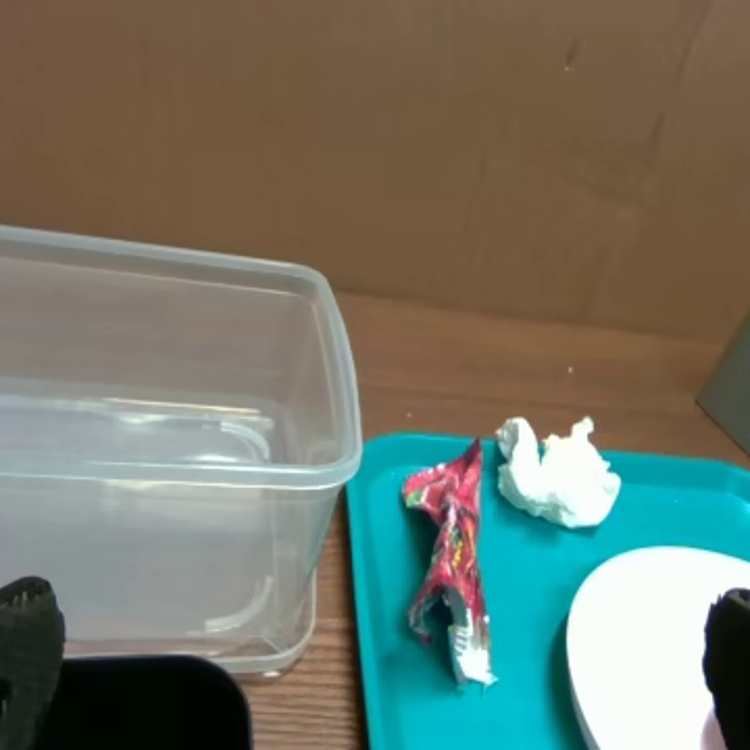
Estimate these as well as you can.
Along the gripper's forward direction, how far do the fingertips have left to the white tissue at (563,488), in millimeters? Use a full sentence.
The approach depth from the fingertips to the white tissue at (563,488) is about 241 millimeters.
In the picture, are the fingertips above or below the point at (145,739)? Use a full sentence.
The fingertips appear above the point at (145,739) in the picture.
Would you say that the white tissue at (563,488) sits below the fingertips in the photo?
No.
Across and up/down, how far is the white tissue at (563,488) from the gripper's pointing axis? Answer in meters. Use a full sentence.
To line the gripper up with the white tissue at (563,488) in its own frame, it should move 0.099 meters to the right and 0.150 meters down.
